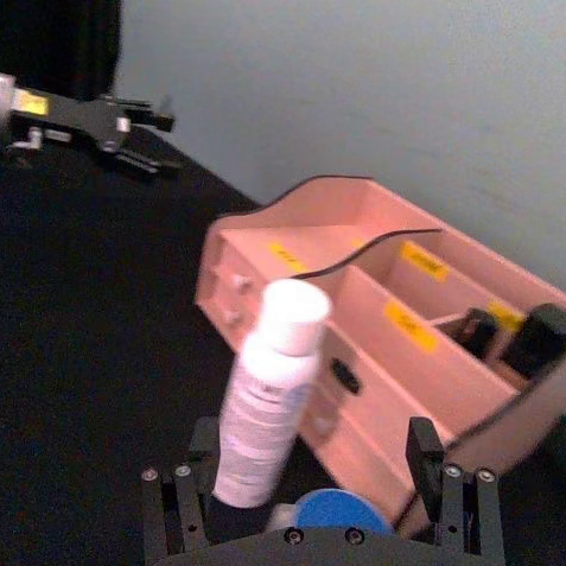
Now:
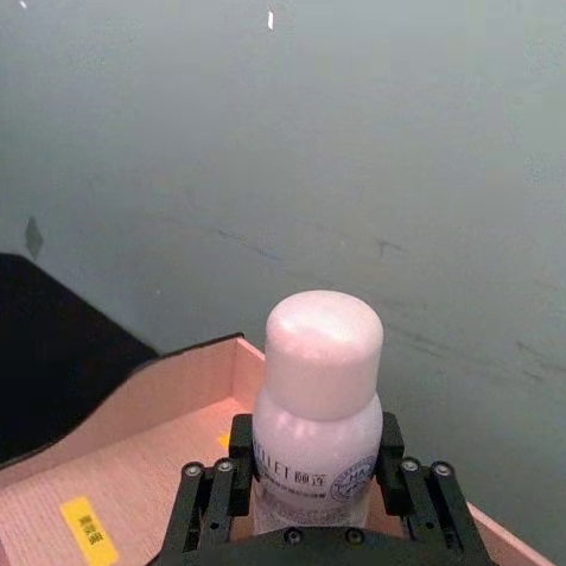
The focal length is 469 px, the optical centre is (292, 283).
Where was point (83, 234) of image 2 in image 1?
[219, 112]
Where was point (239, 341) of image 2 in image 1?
[368, 182]
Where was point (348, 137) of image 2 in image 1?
[478, 46]
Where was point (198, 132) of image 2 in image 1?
[351, 33]
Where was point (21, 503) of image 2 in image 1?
[242, 238]
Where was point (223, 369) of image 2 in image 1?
[355, 200]
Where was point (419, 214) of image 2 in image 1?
[519, 106]
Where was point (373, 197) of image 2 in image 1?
[486, 92]
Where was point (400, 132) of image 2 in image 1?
[519, 45]
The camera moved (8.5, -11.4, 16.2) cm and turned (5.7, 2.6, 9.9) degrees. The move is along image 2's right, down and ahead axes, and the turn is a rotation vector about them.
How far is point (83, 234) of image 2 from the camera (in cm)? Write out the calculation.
Match in image 1: (219, 112)
Lens distortion: small
With the camera's turn undone = (219, 112) rotated by (-5.7, -2.6, -9.9) degrees = (176, 178)
Disparity in x = 176 - 83 = 93 px
Pixels from centre = 176 - 292 = -116 px
Depth = (focal length × move right - pixels from centre × move ahead) / disparity = (469 × 8.5 - (-116) × 16.2) / 93 = (3986.5 - (-1879.2)) / 93 = 5865.7 / 93 = 63.1 cm
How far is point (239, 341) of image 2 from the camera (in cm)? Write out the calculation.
Match in image 1: (368, 182)
Lens distortion: small
With the camera's turn undone = (368, 182) rotated by (-5.7, -2.6, -9.9) degrees = (331, 221)
Disparity in y = 221 - 341 = -120 px
Pixels from centre = 221 - 283 = -62 px
Depth = (focal length × move down - pixels from centre × move ahead) / disparity = (469 × (-11.4) - (-62) × 16.2) / (-120) = (-5346.6 - (-1004.4)) / (-120) = -4342.2 / (-120) = 36.2 cm
